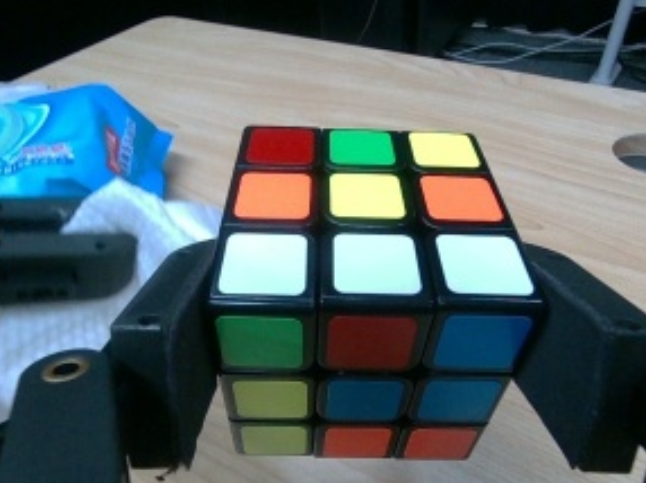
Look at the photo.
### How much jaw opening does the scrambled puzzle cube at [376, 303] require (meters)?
0.052 meters

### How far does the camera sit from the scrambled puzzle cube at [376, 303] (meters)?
0.075 meters

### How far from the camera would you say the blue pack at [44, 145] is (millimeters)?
246 millimeters

